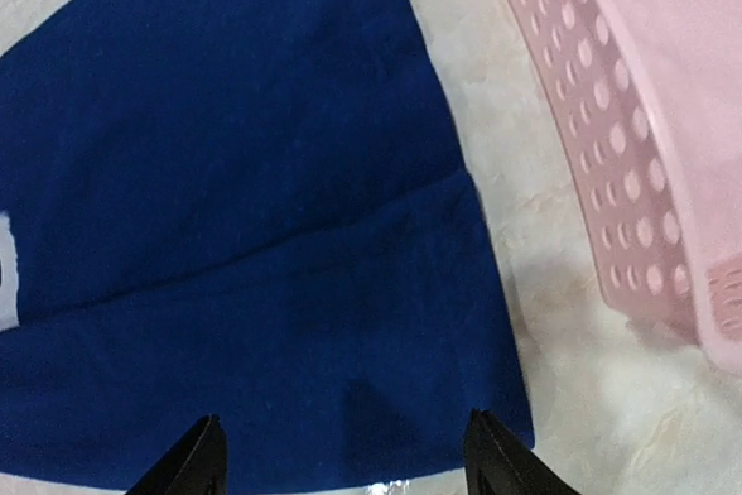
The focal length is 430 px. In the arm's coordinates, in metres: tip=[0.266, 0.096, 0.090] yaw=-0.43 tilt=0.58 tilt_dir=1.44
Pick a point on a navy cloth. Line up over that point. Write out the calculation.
Navy cloth: pixel (213, 154)
Spot straight below the gripper: (381, 366)
Gap right in the image ~ -0.074 m
Gap up in the image ~ 0.095 m
Image right, in the arm's axes = (cos(yaw), sin(yaw)) = (cos(-0.43), sin(-0.43)) = (0.909, -0.417)
Image up, in the arm's axes = (-sin(yaw), cos(yaw)) = (0.417, 0.909)
Move = gap right * image right + gap up * image up = -0.074 * (0.909, -0.417) + 0.095 * (0.417, 0.909) = (-0.028, 0.117) m
Target = tip + move = (0.266, 0.096) + (-0.028, 0.117) = (0.238, 0.213) m
Distance to move = sqrt((-0.028)**2 + 0.117**2) = 0.120 m
Already lined up (within 0.02 m)? 0.120 >= 0.02, so no
